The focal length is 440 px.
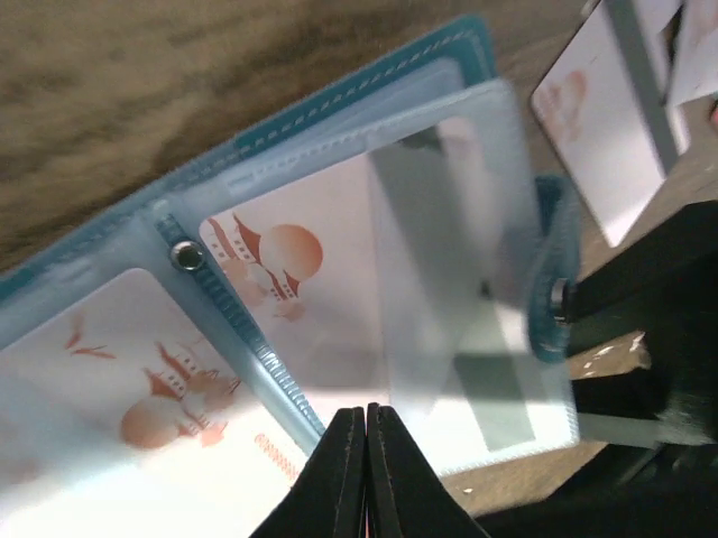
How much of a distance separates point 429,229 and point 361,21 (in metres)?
0.051

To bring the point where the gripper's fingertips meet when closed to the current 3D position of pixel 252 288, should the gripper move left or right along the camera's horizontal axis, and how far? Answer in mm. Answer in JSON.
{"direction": "left", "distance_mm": 22}

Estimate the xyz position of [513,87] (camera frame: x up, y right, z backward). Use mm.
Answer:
(53, 43, -124)

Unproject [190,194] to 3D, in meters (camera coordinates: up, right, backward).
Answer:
(0.014, -0.031, -0.080)

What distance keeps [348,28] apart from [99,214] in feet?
0.210

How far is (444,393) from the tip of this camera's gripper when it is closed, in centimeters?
2.0

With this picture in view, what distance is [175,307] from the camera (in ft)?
0.276

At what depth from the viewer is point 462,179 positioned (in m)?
0.078

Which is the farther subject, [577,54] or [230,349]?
[577,54]

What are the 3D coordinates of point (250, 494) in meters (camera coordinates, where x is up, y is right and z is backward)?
(-0.056, -0.028, -0.109)

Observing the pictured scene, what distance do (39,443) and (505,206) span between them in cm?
9.7

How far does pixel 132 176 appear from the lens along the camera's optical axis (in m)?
0.083

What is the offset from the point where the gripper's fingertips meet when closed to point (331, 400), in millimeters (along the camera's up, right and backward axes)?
(5, -8, -7)

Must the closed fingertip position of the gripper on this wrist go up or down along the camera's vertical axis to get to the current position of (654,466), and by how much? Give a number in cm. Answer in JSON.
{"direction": "down", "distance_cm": 9.6}

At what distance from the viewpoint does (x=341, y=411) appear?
0.288 ft

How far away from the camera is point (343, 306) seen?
8.9 centimetres

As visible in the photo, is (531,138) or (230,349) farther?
(531,138)

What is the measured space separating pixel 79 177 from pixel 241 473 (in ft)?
0.242

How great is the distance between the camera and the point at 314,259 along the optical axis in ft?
0.275

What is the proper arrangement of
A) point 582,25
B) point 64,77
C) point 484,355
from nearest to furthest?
1. point 64,77
2. point 484,355
3. point 582,25

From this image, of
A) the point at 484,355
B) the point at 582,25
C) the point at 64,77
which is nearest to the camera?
the point at 64,77

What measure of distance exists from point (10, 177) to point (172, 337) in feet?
0.127

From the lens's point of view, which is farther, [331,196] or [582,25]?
[582,25]

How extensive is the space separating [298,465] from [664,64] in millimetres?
178

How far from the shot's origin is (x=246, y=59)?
0.086m

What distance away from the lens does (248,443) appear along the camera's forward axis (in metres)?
0.102

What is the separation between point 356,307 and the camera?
0.292ft
